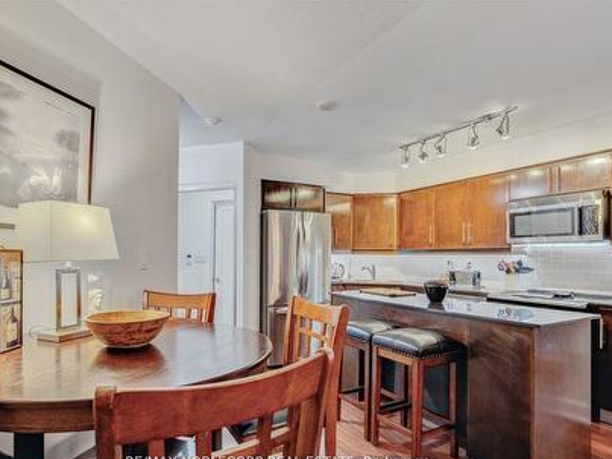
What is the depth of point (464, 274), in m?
4.441
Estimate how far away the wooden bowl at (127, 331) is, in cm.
129.8
